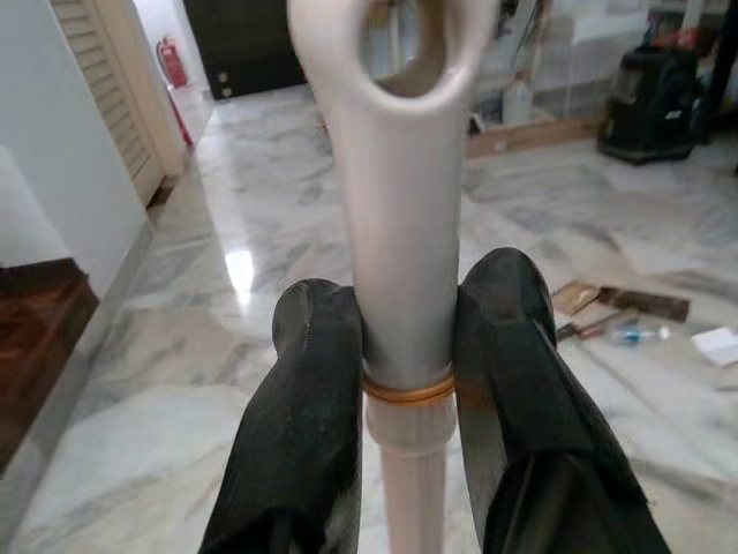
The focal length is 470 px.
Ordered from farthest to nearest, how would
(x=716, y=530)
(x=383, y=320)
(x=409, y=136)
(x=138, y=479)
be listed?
(x=138, y=479), (x=716, y=530), (x=383, y=320), (x=409, y=136)

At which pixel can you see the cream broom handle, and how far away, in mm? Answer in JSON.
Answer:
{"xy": [398, 218], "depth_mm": 76}

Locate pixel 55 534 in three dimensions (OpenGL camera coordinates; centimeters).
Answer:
(-62.8, -51.2, -92.7)

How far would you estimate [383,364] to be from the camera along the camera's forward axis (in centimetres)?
9.0

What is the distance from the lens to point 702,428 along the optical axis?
0.918 meters

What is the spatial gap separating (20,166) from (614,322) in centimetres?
155.2

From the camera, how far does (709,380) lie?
1.000m

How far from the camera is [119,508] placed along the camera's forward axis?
94.9 centimetres

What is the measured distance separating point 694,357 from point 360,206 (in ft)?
4.041

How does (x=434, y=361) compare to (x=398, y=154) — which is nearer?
(x=398, y=154)

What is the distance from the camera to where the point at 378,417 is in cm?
9.9

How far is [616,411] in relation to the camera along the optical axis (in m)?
0.967

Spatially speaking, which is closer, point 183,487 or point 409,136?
point 409,136

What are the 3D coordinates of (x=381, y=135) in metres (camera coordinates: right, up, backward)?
(0.001, 0.020, -0.067)

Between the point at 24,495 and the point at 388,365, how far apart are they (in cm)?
124.6

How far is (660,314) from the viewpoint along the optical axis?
1166 millimetres

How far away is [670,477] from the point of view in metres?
0.856

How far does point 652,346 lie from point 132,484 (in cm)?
119.4
